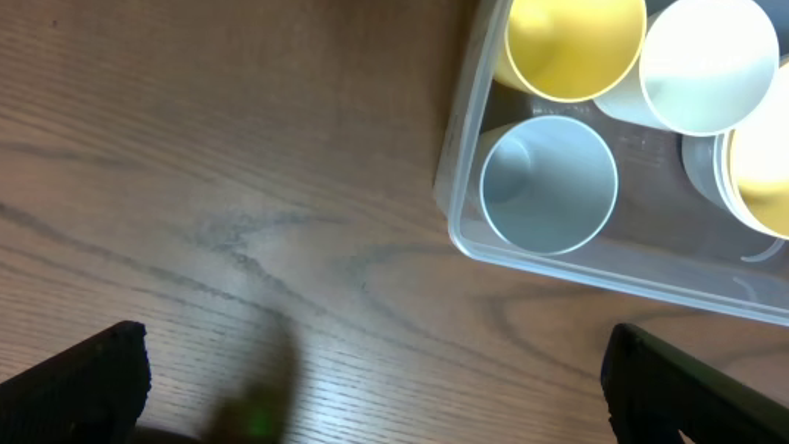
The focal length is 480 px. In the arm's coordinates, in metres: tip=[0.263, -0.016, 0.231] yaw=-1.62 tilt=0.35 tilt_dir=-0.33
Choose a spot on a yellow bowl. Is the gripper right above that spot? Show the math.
Yellow bowl: at (782, 155)
Spot straight below the gripper: (333, 187)
Offset right in the picture ≈ 0.315 m
Offset up in the picture ≈ 0.027 m
Picture right, in the arm's axes = (cos(yaw), sin(yaw)) = (cos(-1.62), sin(-1.62)) = (-0.049, -0.999)
Picture up, in the arm's axes = (-sin(yaw), cos(yaw)) = (0.999, -0.049)
Move = offset right × picture right + offset up × picture up = 0.315 × (-0.049, -0.999) + 0.027 × (0.999, -0.049) = (0.012, -0.316) m
Target = tip + move = (0.263, -0.016) + (0.012, -0.316) = (0.275, -0.332) m
Length of the move = √(0.012² + (-0.316)²) = 0.316 m
Lined up (within 0.02 m)? 0.316 ≥ 0.02, so no
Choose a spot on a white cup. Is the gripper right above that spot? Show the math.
White cup: at (694, 88)
Spot straight below the gripper: (333, 187)
Offset right in the picture ≈ 0.203 m
Offset up in the picture ≈ 0.067 m
Picture right, in the arm's axes = (cos(yaw), sin(yaw)) = (cos(-1.62), sin(-1.62)) = (-0.049, -0.999)
Picture up, in the arm's axes = (-sin(yaw), cos(yaw)) = (0.999, -0.049)
Move = offset right × picture right + offset up × picture up = 0.203 × (-0.049, -0.999) + 0.067 × (0.999, -0.049) = (0.057, -0.206) m
Target = tip + move = (0.263, -0.016) + (0.057, -0.206) = (0.320, -0.222) m
Length of the move = √(0.057² + (-0.206)²) = 0.214 m
Lined up (within 0.02 m)? 0.214 ≥ 0.02, so no
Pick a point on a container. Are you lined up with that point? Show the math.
Container: at (675, 253)
Spot straight below the gripper: (333, 187)
Offset right in the picture ≈ 0.261 m
Offset up in the picture ≈ -0.050 m
Picture right, in the arm's axes = (cos(yaw), sin(yaw)) = (cos(-1.62), sin(-1.62)) = (-0.049, -0.999)
Picture up, in the arm's axes = (-sin(yaw), cos(yaw)) = (0.999, -0.049)
Move = offset right × picture right + offset up × picture up = 0.261 × (-0.049, -0.999) + (-0.050) × (0.999, -0.049) = (-0.063, -0.258) m
Target = tip + move = (0.263, -0.016) + (-0.063, -0.258) = (0.200, -0.274) m
Length of the move = √((-0.063)² + (-0.258)²) = 0.266 m
Lined up (within 0.02 m)? 0.266 ≥ 0.02, so no
